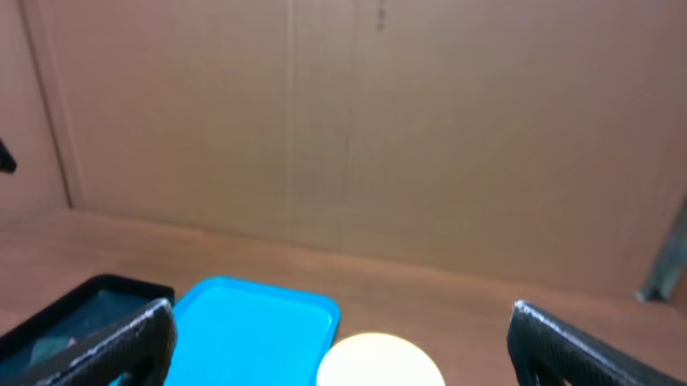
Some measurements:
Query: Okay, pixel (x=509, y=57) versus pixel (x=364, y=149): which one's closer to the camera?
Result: pixel (x=509, y=57)
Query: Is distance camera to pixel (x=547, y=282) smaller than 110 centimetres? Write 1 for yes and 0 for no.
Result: 1
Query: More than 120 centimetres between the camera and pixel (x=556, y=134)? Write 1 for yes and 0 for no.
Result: 0
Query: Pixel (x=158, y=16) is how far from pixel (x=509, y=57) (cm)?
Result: about 76.2 centimetres
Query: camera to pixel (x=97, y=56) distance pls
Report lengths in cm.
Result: about 86.0 centimetres
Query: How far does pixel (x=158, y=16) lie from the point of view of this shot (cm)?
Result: about 78.7 centimetres
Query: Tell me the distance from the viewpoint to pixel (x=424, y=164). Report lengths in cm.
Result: about 76.7 centimetres
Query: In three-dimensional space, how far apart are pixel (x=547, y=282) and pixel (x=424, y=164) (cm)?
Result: about 39.9 centimetres
